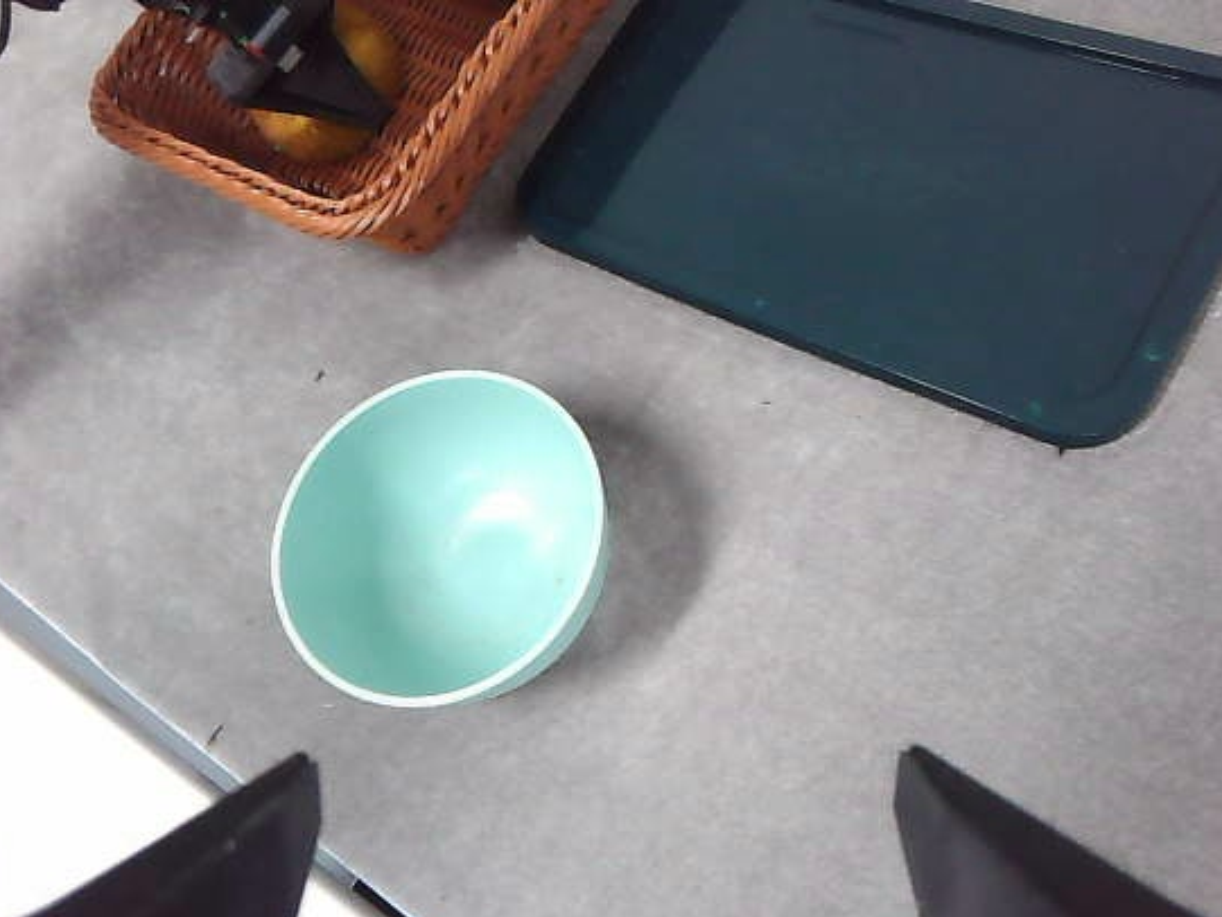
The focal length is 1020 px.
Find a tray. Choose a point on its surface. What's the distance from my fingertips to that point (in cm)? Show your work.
Where the fingertips would meet: pixel (615, 783), depth ≈ 12.3 cm
Tray: pixel (927, 195), depth ≈ 39.1 cm
Ahead = object depth − fingertip depth = 39.1 − 12.3 = 26.8 cm
Right of the fingertips ≈ 12.1 cm
Down from the fingertips ≈ -16.1 cm
Total distance = √(ahead² + right² + down²) = √(26.8² + 12.1² + (-16.1)²) = 33.5 cm
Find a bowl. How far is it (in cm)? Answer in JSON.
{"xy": [443, 536], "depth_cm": 39.3}
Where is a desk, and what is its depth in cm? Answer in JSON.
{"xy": [816, 676], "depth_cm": 34.3}
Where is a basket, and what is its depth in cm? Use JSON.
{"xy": [459, 159], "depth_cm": 41.9}
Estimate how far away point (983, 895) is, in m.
0.098
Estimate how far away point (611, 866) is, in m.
0.340
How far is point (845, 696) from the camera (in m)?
0.338
